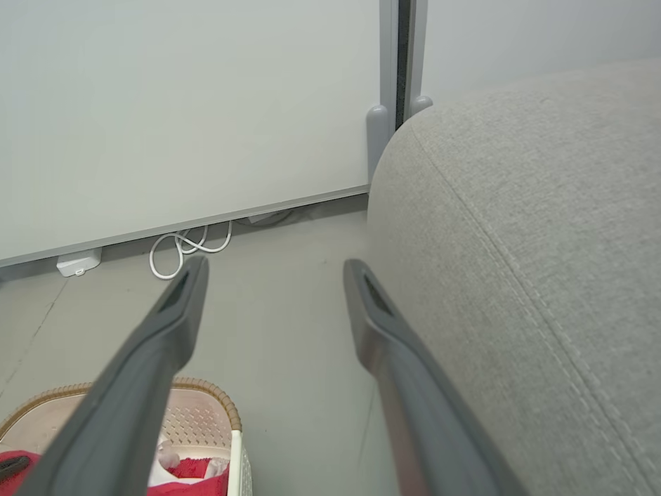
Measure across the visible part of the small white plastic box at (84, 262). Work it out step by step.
Real span ~ 9.9 cm
Edges: (57, 268), (100, 259)
Span in pixels = sqrt((100 - 57)**2 + (268 - 259)**2) = 44 px
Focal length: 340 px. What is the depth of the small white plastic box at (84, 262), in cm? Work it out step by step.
Depth = focal length * real span / span in pixels = 340 * 9.9 / 44 = 76.5 cm
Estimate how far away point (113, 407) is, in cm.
6.2
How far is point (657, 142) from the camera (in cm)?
20.1
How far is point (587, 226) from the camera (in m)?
0.178
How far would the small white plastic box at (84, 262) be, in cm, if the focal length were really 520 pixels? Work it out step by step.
Depth = focal length * real span / span in pixels = 520 * 9.9 / 44 = 117.0 cm
